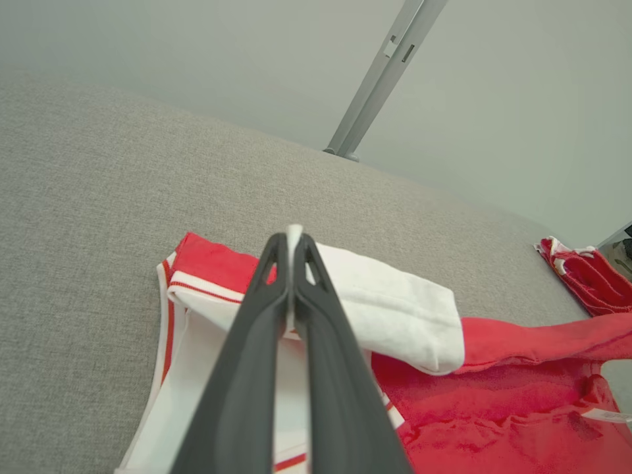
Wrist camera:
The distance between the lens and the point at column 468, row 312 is 0.326 metres.
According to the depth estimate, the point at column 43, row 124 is 0.249 metres from the camera.
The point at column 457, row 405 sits 0.247 metres from the camera.
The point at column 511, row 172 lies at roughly 0.920 metres from the camera.
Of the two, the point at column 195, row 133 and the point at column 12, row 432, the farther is the point at column 195, row 133.
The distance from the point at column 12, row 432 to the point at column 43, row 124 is 0.249 metres.
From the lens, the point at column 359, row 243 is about 0.325 metres away.
